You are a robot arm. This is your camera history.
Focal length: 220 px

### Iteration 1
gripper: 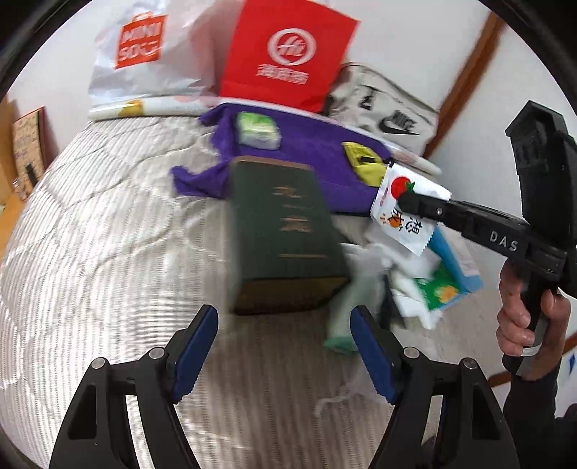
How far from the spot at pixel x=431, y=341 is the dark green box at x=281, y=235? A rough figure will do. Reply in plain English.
A string stretched from the dark green box at x=281, y=235 to the spot at pixel x=431, y=341 would measure 22 cm.
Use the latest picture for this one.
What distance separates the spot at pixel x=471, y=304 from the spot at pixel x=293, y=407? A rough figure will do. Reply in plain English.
The actual distance between the spot at pixel x=471, y=304 and the spot at pixel x=293, y=407 is close to 35 cm.

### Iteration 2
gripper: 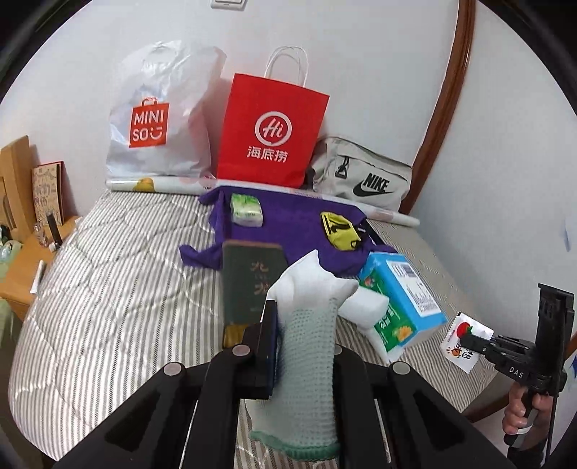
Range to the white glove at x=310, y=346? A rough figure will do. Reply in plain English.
The white glove at x=310, y=346 has a depth from the camera of 8 cm.
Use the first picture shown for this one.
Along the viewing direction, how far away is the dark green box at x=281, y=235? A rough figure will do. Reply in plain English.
The dark green box at x=281, y=235 sits 14 cm from the camera.
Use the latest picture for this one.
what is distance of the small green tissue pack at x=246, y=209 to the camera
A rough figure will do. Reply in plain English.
The small green tissue pack at x=246, y=209 appears at a camera distance of 40 cm.

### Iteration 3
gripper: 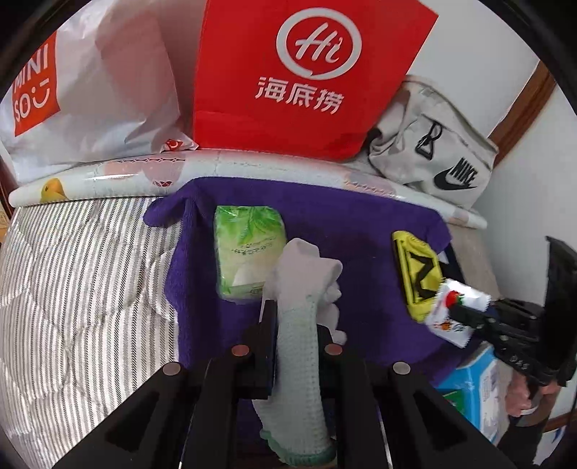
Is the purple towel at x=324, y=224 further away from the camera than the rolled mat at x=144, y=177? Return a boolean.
true
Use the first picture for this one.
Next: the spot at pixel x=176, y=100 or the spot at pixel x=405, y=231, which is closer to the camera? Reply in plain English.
Out of the spot at pixel x=176, y=100 and the spot at pixel x=405, y=231, closest to the camera is the spot at pixel x=405, y=231.
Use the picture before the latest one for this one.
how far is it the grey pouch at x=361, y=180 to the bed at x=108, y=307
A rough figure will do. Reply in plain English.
From the grey pouch at x=361, y=180 to the bed at x=108, y=307 it is 61 cm.
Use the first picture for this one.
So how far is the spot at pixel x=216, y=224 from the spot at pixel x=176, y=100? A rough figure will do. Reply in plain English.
Measured in 3D, the distance from the spot at pixel x=216, y=224 to the spot at pixel x=176, y=100 is 27 cm.
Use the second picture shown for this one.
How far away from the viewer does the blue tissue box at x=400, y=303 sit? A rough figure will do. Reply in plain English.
Seen from the camera, the blue tissue box at x=400, y=303 lies at a depth of 27 cm.
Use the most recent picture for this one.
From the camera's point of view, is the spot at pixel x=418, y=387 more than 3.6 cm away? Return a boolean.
true
